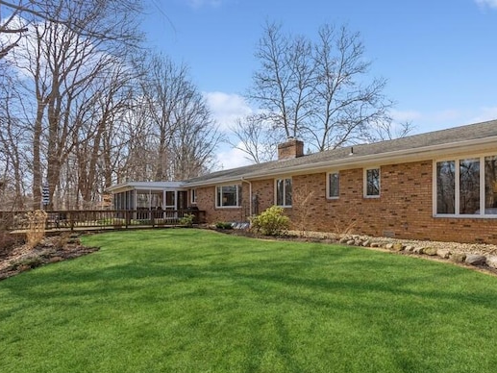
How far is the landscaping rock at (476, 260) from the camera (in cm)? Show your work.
Edges: (465, 258), (485, 261)
Actual size ≈ 36.5 cm
Size in the image = √((485 - 465)² + (261 - 258)²) = 20 px
Focal length ≈ 350 px
Depth = focal length × actual size / size in the image = 350 × 36.5 / 20 = 638.8 cm
